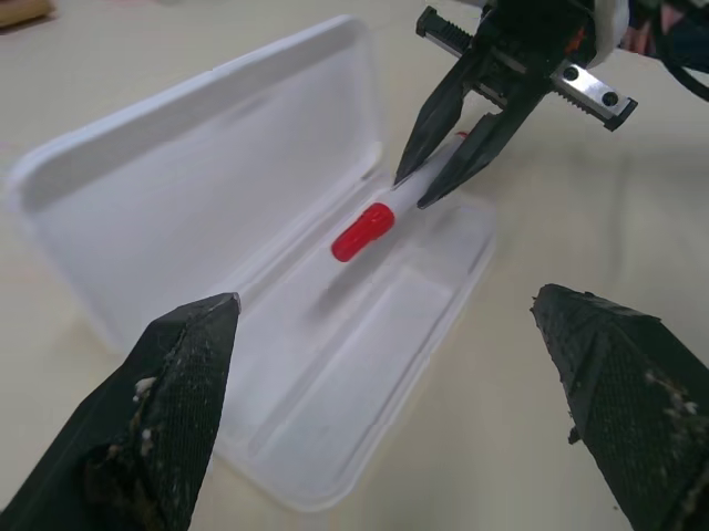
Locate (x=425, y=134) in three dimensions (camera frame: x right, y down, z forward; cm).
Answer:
(3.5, -6.5, 21.1)

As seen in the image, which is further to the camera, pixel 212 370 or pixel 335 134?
pixel 335 134

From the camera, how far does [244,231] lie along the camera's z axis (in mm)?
213

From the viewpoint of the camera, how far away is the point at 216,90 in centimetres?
17.7

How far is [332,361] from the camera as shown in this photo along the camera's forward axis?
8.00 inches

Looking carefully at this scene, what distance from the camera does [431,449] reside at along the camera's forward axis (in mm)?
182

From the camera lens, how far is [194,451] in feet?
0.24

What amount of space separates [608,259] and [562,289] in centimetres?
20.8

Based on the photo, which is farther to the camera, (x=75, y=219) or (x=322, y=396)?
(x=322, y=396)

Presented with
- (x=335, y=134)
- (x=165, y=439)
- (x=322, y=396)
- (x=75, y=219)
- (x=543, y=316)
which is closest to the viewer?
(x=165, y=439)

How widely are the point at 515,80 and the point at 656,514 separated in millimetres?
187

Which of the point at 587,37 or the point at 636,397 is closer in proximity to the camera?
the point at 636,397

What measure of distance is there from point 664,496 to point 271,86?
202 millimetres

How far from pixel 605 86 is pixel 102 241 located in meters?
0.21

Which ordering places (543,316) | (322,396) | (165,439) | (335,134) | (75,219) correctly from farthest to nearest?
(335,134)
(322,396)
(75,219)
(543,316)
(165,439)

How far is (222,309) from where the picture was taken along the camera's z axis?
92mm

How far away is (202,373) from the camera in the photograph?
77 millimetres

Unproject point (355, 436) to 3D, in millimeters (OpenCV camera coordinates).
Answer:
(0, 70, 181)

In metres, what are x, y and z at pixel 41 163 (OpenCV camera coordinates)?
(-0.097, -0.033, 0.134)

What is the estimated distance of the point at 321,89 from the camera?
23.2 cm

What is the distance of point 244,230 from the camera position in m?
0.21

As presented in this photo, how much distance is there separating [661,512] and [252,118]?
0.639 feet
